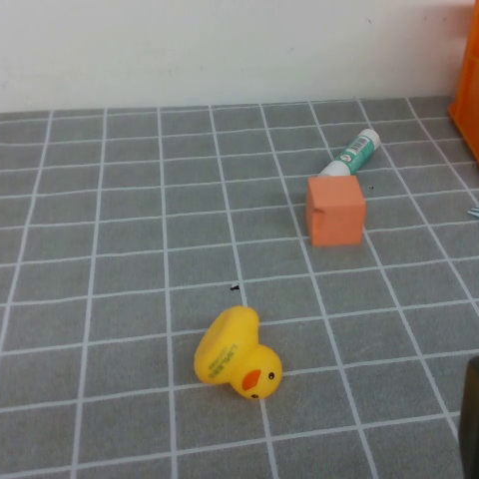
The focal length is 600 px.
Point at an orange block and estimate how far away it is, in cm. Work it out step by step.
Position in the image: (335, 204)
Edges: (335, 177), (337, 245)
Size in the image = √((337 - 335)² + (245 - 177)²) = 68 px
Real size ≈ 5.1 cm
Distance = focal length · real size / size in the image = 600 · 5.1 / 68 = 45.0 cm
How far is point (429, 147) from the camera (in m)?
0.562
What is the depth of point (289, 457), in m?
0.316
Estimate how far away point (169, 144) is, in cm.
55.8
